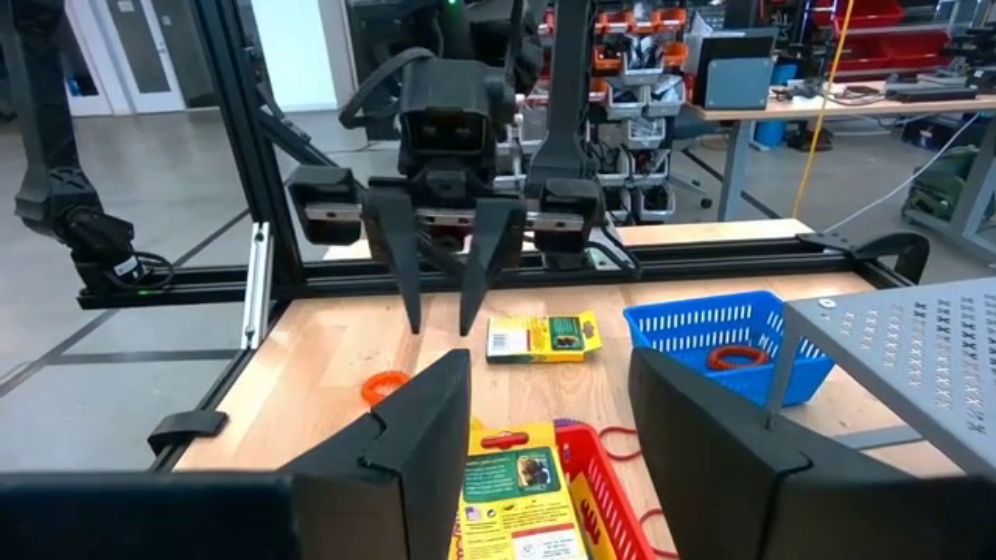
Of the right or left border of the picture, which does the blue basket at pixel <693, 325> sit away from? Answer: Left.
Suppose the lens faces south horizontally: is the blue basket at pixel <693, 325> more to the east or west of the image centre? Answer: West.
